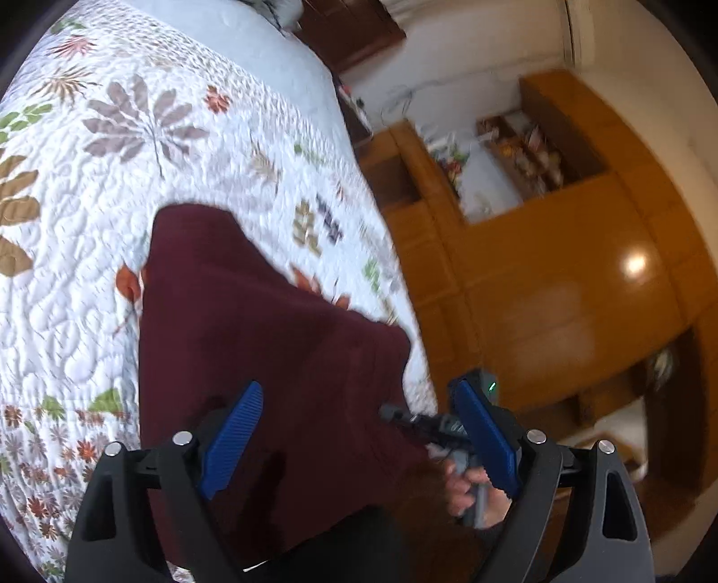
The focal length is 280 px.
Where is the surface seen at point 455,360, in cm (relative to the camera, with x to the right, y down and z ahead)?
(53.8, 31.1, 143.5)

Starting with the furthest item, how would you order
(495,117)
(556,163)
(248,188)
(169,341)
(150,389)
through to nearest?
(495,117) > (556,163) > (248,188) > (169,341) > (150,389)

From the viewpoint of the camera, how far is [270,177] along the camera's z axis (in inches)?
13.56

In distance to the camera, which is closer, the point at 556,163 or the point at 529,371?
the point at 529,371

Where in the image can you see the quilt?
(90, 189)

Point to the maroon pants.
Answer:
[251,350]

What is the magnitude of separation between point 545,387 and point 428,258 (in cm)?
103.0

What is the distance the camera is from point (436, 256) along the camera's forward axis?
1610 millimetres

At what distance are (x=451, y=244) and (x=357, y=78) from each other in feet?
4.65

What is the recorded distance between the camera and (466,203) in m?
2.21

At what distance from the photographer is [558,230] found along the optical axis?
1.26 meters

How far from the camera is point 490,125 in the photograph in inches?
79.80

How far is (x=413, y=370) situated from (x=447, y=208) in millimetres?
1414

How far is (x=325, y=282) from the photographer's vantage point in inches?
14.75

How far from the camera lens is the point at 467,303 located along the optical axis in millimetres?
1463

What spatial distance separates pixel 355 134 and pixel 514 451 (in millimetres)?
2043

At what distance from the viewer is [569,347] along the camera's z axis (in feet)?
3.78

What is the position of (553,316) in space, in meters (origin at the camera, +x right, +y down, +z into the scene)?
(1.062, 0.065, 1.222)

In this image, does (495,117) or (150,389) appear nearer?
(150,389)
